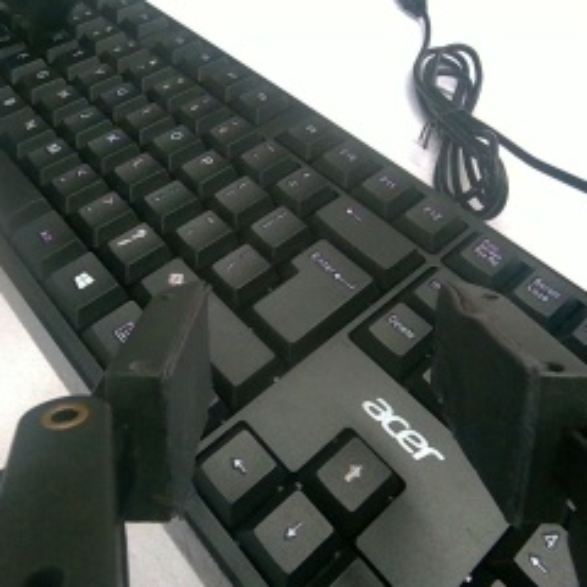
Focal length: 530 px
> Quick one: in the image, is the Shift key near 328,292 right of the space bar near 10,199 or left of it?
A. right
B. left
A.
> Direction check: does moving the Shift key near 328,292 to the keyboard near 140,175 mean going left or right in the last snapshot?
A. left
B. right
A.
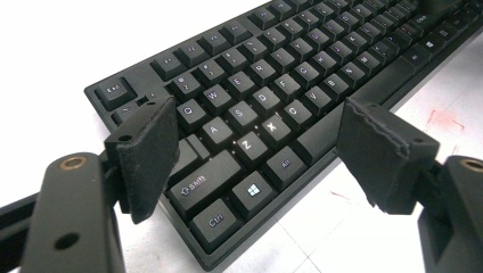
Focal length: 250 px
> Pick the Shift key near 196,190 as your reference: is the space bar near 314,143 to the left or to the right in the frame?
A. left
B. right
B.
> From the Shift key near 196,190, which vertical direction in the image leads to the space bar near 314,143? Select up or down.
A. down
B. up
B.
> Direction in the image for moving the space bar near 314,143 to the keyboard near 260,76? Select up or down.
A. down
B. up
B.
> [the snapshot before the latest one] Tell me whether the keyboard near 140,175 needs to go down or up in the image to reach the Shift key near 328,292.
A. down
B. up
A.
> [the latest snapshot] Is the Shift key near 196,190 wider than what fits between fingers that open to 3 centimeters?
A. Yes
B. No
B.
